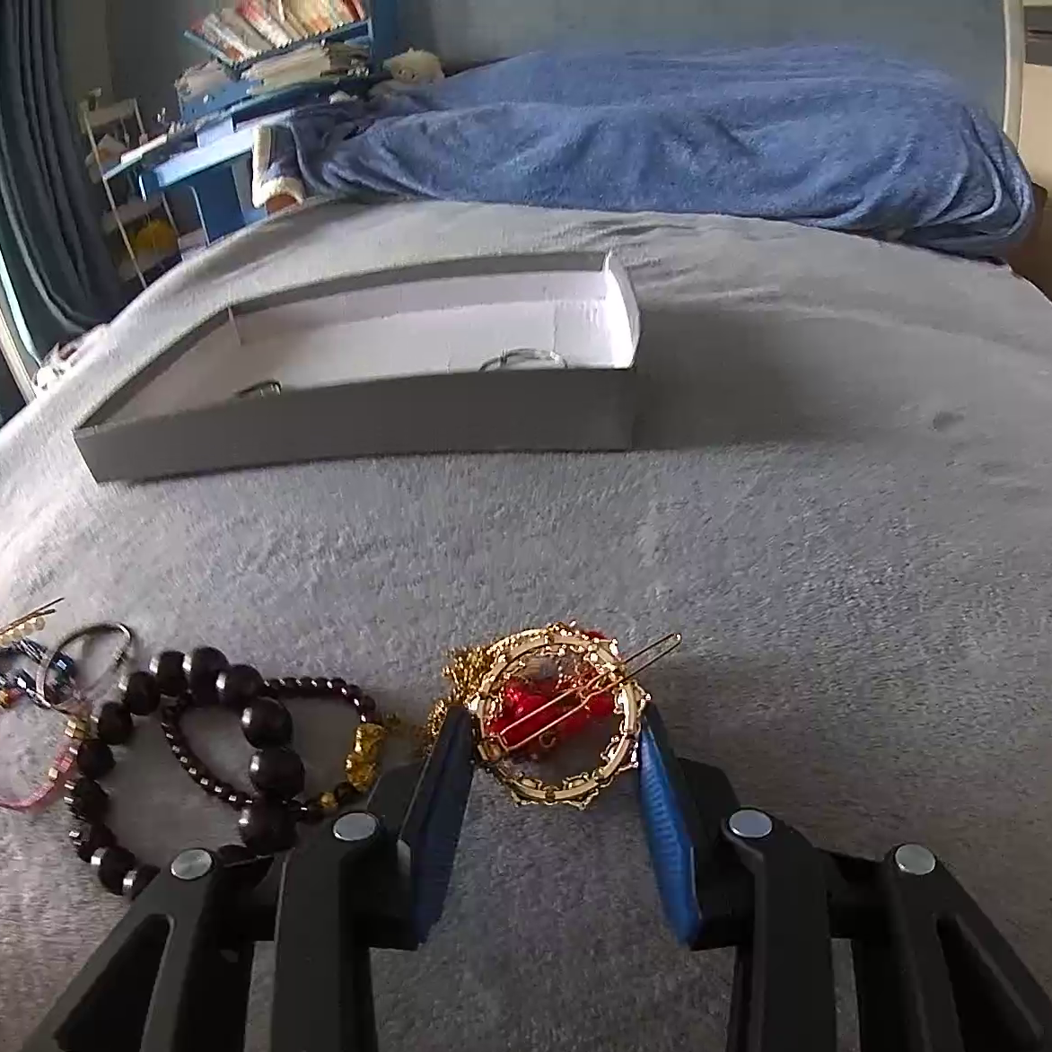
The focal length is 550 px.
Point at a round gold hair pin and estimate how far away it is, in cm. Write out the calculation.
Position in the image: (536, 687)
Opposite edges: (542, 804), (559, 623)
Size in the image = sqrt((559 - 542)^2 + (804 - 623)^2) = 182 px
True size ≈ 4.2 cm
Distance = focal length * true size / size in the image = 550 * 4.2 / 182 = 12.7 cm
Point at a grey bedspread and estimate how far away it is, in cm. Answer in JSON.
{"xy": [959, 581], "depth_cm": 15.7}
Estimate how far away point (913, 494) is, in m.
0.190
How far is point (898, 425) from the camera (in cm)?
22.6
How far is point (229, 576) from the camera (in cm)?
18.1
